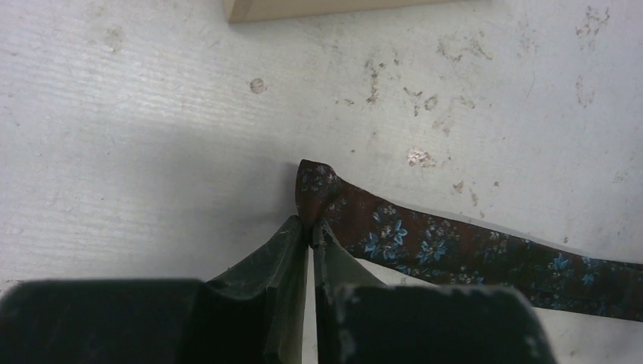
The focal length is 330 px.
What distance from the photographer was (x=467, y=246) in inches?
8.17

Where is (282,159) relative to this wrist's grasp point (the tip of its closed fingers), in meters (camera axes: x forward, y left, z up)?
(0.011, 0.013, 0.030)

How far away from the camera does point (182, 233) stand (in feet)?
0.484

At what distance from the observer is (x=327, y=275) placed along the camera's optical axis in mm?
81

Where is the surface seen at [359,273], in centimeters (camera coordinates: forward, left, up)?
(8.4, -1.0, -2.2)

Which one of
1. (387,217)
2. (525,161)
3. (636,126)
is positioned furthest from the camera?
(636,126)

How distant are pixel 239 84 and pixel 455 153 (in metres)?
0.133

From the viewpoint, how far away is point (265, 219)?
0.161 m

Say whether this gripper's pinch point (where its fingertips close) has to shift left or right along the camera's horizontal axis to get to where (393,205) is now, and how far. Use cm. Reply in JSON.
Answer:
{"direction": "right", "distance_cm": 4.7}

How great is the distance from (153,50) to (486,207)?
20.9 centimetres

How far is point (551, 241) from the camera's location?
0.248m

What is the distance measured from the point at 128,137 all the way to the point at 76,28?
1.71 inches

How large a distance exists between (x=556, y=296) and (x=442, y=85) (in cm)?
19.4

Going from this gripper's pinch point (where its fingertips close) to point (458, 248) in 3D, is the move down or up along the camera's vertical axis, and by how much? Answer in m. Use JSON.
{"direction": "down", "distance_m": 0.022}

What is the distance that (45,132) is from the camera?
124 millimetres

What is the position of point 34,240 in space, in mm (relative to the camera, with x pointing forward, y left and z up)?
(127, 112, -21)

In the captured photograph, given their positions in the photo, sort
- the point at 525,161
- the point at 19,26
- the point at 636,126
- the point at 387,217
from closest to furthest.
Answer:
the point at 19,26 → the point at 387,217 → the point at 525,161 → the point at 636,126

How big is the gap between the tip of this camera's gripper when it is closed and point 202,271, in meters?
0.055

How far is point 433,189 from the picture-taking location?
0.198 meters

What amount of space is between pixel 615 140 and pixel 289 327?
12.12 inches

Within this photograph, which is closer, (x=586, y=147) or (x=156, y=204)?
(x=156, y=204)

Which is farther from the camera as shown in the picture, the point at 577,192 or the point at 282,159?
the point at 577,192

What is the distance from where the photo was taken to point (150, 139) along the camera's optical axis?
0.138m

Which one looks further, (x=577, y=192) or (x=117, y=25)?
(x=577, y=192)

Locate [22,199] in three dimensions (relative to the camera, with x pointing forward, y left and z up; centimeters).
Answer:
(12.4, 11.4, -0.5)

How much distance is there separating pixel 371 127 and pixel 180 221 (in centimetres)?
10.6

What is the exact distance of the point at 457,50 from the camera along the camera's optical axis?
0.190 m
